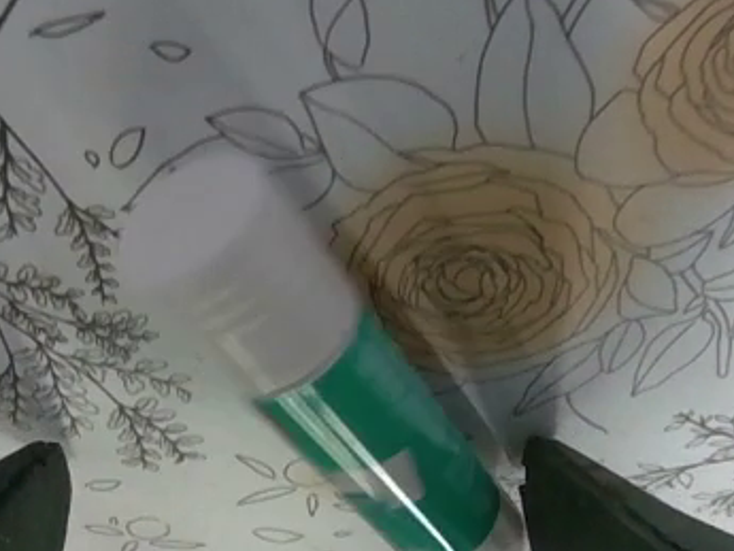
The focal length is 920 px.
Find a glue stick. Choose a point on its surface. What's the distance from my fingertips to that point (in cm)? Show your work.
Where the fingertips would meet: at (293, 453), depth ≈ 14.9 cm
Glue stick: at (224, 254), depth ≈ 10.3 cm
Forward = object depth - fingertip depth = 10.3 - 14.9 = -4.6 cm
Right of the fingertips ≈ -0.7 cm
Down from the fingertips ≈ -2.8 cm
Distance = √(forward² + right² + down²) = √((-4.6)² + (-0.7)² + (-2.8)²) = 5.4 cm
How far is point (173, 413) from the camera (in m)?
0.144
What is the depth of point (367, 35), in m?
0.094
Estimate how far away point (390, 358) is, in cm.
12.1
